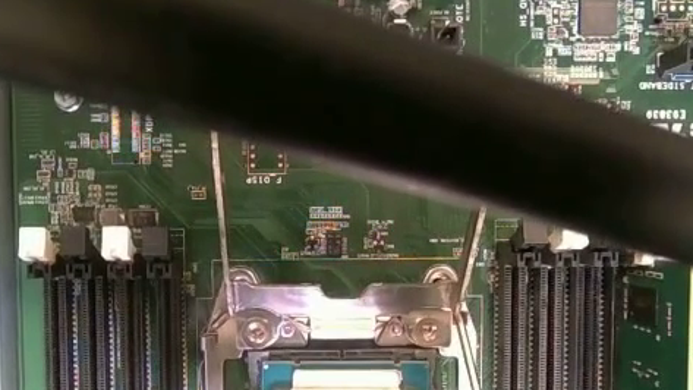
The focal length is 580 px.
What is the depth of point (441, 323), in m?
0.158
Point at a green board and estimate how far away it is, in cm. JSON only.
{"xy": [97, 156], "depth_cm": 15.8}
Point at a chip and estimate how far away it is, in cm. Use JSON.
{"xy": [598, 22], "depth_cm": 15.8}
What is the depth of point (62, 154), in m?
0.157
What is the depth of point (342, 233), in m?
0.160
